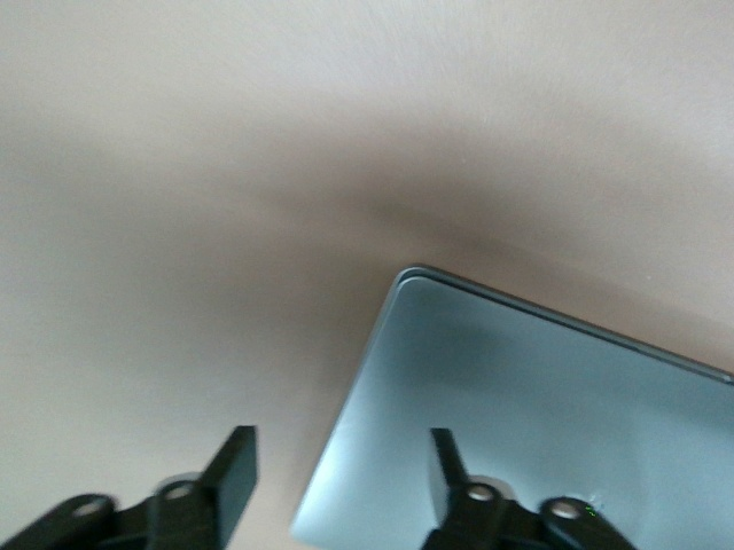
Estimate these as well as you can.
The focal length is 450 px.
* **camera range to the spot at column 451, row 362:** 231 millimeters
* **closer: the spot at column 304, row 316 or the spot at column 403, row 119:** the spot at column 403, row 119
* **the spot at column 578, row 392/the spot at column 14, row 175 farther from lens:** the spot at column 578, row 392
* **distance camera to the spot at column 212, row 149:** 194 millimeters
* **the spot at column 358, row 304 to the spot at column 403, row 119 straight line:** 90 millimeters
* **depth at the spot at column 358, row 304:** 224 millimeters
